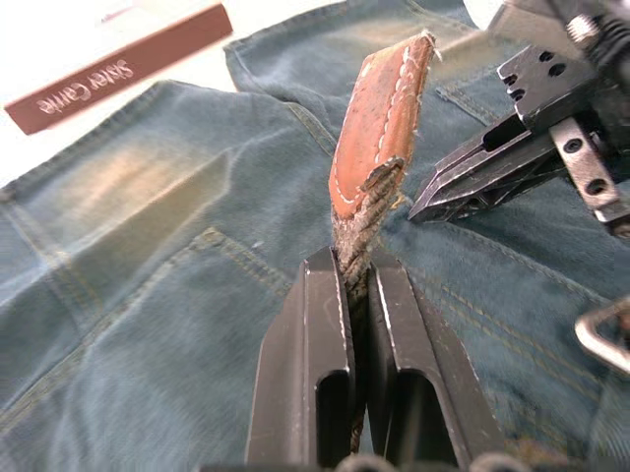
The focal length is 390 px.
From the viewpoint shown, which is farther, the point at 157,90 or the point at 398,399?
the point at 157,90

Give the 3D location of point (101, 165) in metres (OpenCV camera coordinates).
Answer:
(-0.183, -0.058, 0.332)

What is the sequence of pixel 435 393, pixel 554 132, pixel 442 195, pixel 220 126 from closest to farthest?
pixel 435 393 → pixel 554 132 → pixel 442 195 → pixel 220 126

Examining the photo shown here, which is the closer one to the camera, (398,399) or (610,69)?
(398,399)

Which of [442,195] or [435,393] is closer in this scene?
[435,393]

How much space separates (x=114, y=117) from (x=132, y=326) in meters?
0.254

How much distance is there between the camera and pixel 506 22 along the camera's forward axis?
4.86 inches

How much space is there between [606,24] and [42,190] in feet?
1.256

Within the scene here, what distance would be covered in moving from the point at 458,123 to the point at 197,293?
0.192 m

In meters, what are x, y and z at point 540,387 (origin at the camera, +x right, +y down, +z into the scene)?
(0.082, 0.056, 0.139)

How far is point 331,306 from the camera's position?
6.9 cm

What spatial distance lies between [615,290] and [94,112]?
0.449 m

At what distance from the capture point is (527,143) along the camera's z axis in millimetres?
160

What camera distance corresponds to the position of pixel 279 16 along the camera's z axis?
0.459 metres

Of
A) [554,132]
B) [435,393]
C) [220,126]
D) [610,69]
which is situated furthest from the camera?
[220,126]

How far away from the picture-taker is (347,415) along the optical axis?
0.063 m

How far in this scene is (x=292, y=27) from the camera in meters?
0.402

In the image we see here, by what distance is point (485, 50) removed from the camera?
29.9 centimetres

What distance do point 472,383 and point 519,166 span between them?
0.131 meters

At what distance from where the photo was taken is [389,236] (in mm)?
205

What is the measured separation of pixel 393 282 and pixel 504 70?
0.136 meters

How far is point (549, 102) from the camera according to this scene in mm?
140

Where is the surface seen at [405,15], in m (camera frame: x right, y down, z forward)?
(0.088, -0.212, 0.375)
